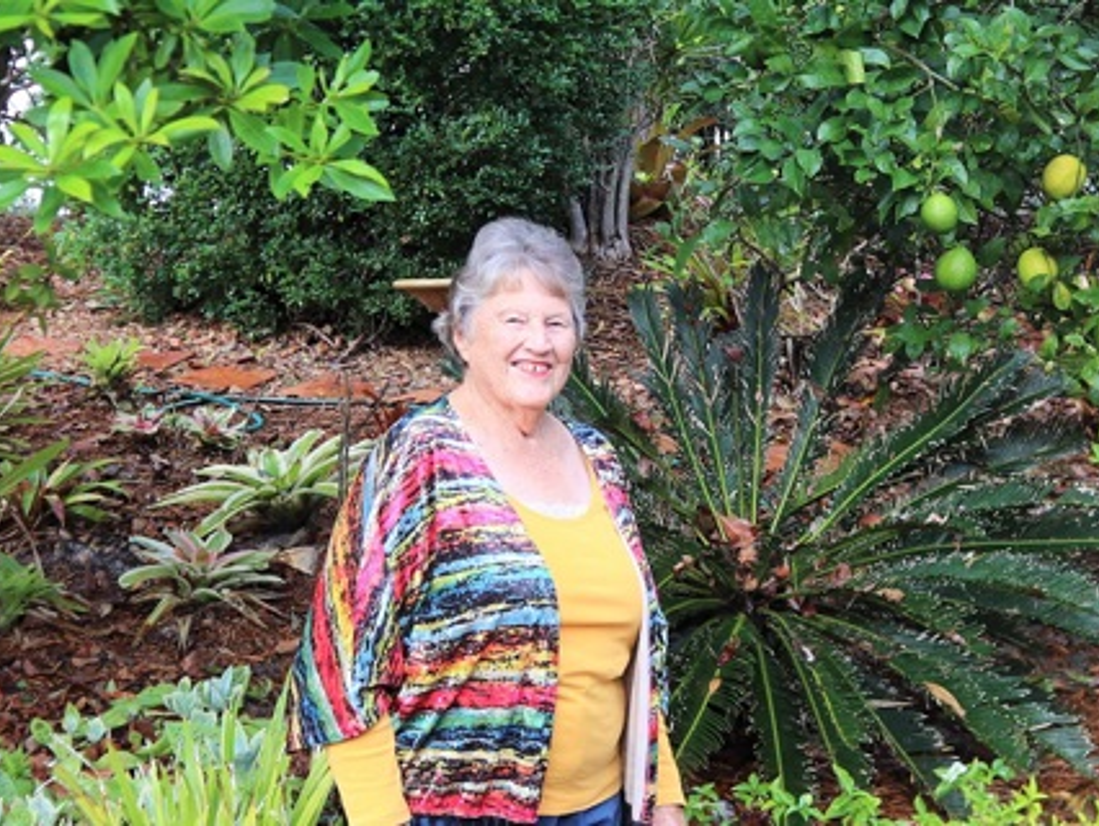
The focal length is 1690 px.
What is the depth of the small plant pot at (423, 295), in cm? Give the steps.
Endpoints: (391, 285), (452, 284)
Physical size ≈ 13.4 cm
Size in the image = √((452 - 391)² + (285 - 284)²) = 61 px
Distance = focal length · physical size / size in the image = 1690 · 13.4 / 61 = 371.2 cm
